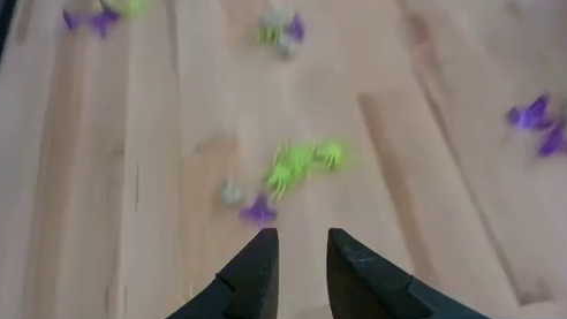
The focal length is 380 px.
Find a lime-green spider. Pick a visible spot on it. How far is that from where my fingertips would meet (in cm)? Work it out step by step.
Where the fingertips would meet: at (310, 250), depth ≈ 10.9 cm
Lime-green spider: at (331, 156), depth ≈ 24.3 cm
Forward = object depth − fingertip depth = 24.3 − 10.9 = 13.4 cm
Right of the fingertips ≈ 2.6 cm
Down from the fingertips ≈ -3.8 cm
Distance = √(forward² + right² + down²) = √(13.4² + 2.6² + (-3.8)²) = 14.2 cm
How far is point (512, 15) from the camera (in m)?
0.266
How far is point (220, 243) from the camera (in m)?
0.234
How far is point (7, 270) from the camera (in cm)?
25.7
